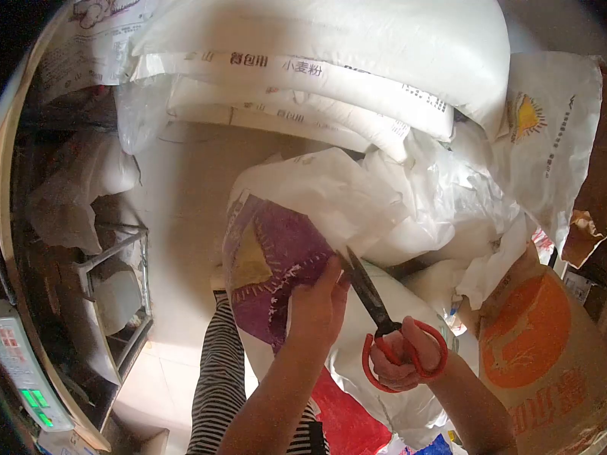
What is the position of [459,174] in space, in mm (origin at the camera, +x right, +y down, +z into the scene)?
(399, -147, 499)

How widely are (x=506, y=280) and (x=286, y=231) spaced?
56.0 centimetres

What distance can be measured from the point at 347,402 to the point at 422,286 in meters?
0.468

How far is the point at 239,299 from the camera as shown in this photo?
37.9 cm

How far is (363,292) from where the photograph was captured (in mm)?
253

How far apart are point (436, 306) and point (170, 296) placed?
1.076 meters

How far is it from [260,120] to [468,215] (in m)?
0.615

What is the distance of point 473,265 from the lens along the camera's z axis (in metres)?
0.504

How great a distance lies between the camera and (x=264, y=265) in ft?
1.235

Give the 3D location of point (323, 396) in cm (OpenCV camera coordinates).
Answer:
(5.7, 56.7, 63.9)

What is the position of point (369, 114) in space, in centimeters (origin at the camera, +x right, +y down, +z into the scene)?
(15.2, -27.5, 49.7)

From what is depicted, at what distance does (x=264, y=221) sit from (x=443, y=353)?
324 millimetres

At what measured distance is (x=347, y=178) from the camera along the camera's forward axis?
313 mm

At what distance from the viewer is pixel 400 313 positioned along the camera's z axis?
437mm

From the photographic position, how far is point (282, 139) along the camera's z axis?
776 millimetres

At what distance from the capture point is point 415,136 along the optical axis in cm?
50.6

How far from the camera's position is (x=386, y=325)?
24.2 centimetres
